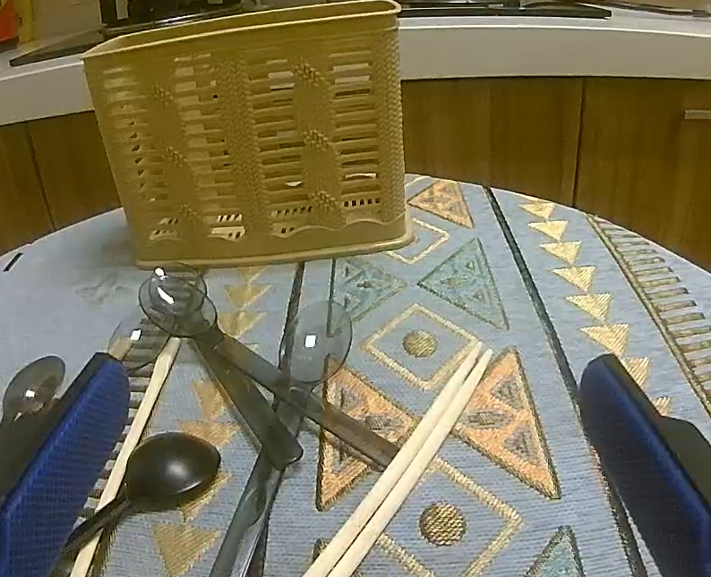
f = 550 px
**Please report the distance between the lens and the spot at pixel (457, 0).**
0.637 meters.

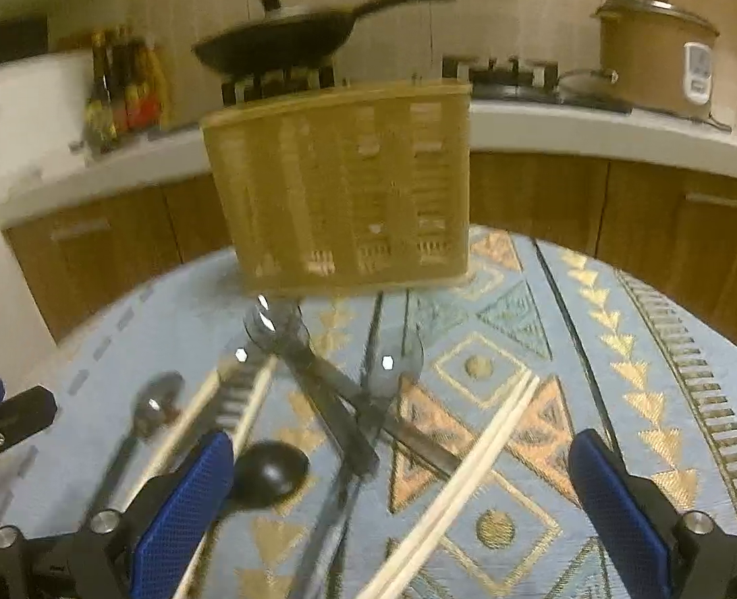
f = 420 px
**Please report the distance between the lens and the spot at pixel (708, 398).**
0.178 meters.

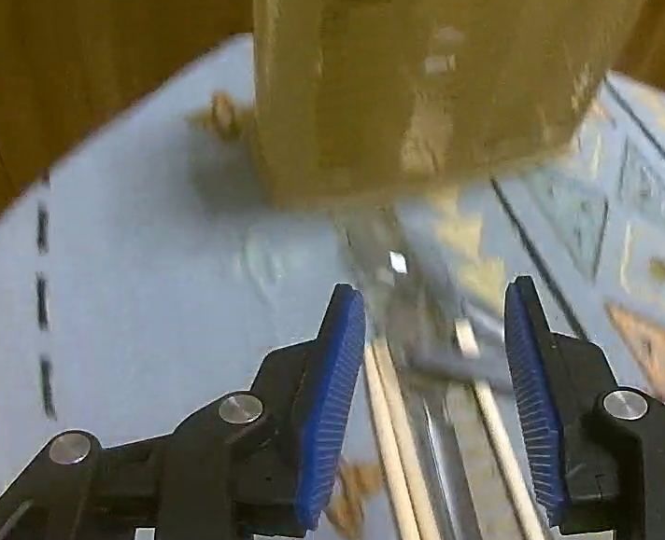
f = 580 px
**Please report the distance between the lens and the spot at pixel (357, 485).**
0.208 meters.

